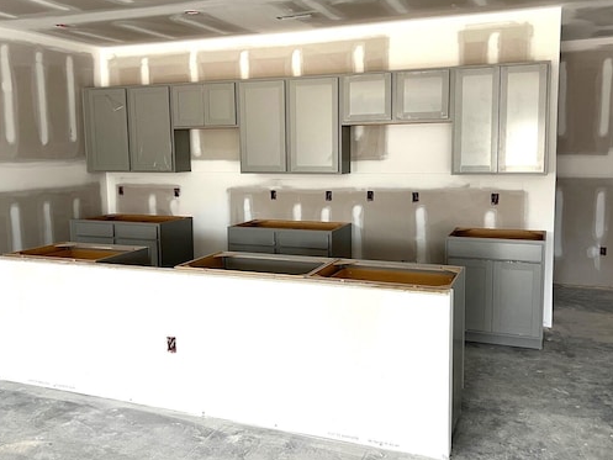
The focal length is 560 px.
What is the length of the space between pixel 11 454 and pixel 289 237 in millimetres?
2612

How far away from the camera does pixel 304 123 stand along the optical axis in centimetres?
495

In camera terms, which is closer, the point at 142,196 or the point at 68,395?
the point at 68,395

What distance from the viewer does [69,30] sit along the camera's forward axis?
16.2ft

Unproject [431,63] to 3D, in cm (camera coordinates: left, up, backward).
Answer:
(-107, 143, -478)

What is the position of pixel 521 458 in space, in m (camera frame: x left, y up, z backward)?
(-1.03, -1.09, -2.74)

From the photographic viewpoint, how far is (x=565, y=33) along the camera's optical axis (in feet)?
17.5

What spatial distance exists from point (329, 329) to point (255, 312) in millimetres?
409

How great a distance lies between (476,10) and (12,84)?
13.1ft

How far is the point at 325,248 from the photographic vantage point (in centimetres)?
470

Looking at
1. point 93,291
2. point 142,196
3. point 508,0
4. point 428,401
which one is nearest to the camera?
point 428,401

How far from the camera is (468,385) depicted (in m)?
3.58

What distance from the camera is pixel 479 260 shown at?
420 cm

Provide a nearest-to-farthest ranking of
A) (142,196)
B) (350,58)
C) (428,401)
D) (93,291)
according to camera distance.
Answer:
(428,401) < (93,291) < (350,58) < (142,196)

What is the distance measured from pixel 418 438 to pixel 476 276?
180cm

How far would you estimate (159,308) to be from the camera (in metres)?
3.16

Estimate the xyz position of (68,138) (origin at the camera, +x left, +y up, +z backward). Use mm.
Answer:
(2374, 911, -5559)

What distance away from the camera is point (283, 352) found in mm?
2915

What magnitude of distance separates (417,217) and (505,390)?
6.37 ft

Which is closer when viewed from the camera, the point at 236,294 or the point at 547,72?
the point at 236,294

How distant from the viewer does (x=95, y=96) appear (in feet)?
18.4

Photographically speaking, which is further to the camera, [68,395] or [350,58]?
[350,58]

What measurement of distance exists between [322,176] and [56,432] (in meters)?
3.18
